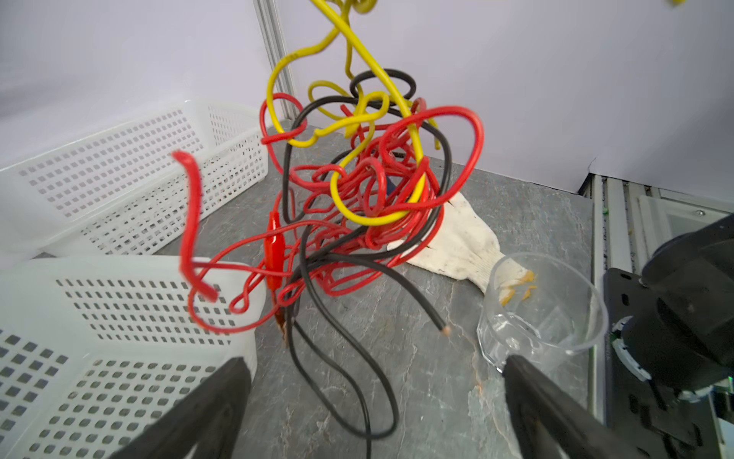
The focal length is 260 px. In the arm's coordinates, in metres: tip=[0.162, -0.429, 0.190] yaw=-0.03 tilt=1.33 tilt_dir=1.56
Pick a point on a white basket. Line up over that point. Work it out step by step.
White basket: at (119, 270)
Where the gripper would land: below the picture
Gap right in the picture ≈ -0.226 m
Gap up in the picture ≈ 0.112 m
Picture right, in the arm's axes = (cos(yaw), sin(yaw)) = (cos(-0.03), sin(-0.03)) = (1.000, -0.030)
Picture up, in the arm's axes = (-sin(yaw), cos(yaw)) = (0.030, 1.000)
Move = gap right × picture right + gap up × picture up = -0.226 × (1.000, -0.030) + 0.112 × (0.030, 1.000) = (-0.223, 0.119) m
Goal = tip + move = (0.162, -0.429) + (-0.223, 0.119) = (-0.061, -0.310) m
Distance to move = √((-0.223)² + 0.119²) = 0.253 m
Lined up already (within 0.02 m)? 0.253 ≥ 0.02, so no
